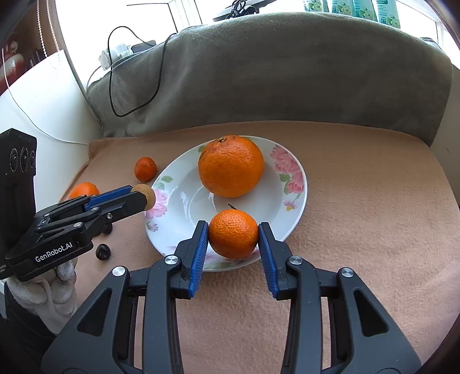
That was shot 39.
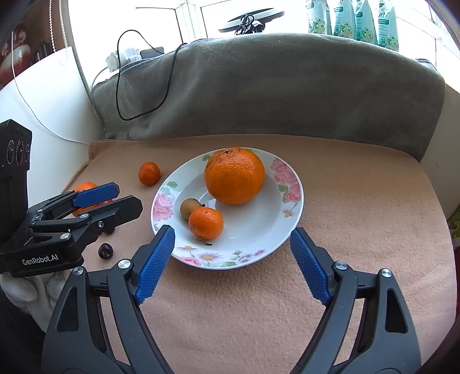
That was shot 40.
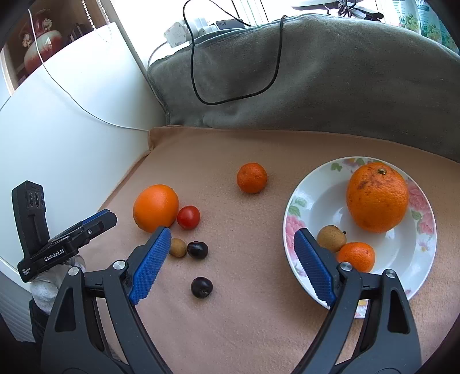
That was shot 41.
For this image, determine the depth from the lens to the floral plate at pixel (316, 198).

7.1in.

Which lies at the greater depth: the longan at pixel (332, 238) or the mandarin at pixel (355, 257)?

The longan.

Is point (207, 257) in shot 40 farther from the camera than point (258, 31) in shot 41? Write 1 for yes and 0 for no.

0

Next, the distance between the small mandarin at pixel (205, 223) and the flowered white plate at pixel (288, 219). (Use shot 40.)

3.2in.

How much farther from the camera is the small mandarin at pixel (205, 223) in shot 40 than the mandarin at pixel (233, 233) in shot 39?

2.4in.

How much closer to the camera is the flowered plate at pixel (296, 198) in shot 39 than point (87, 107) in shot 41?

4.6in.

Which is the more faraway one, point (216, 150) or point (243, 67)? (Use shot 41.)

Point (216, 150).

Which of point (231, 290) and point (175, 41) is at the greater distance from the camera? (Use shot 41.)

Point (175, 41).

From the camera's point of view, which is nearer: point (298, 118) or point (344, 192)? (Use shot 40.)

Point (344, 192).

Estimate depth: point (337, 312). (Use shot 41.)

1.6in.

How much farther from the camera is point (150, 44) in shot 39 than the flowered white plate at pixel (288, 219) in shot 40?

4.0in.

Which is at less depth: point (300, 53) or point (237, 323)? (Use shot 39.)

Point (237, 323).

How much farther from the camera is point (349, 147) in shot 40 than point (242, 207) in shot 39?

2.3in.

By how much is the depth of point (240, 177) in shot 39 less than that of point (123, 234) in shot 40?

1.9in.

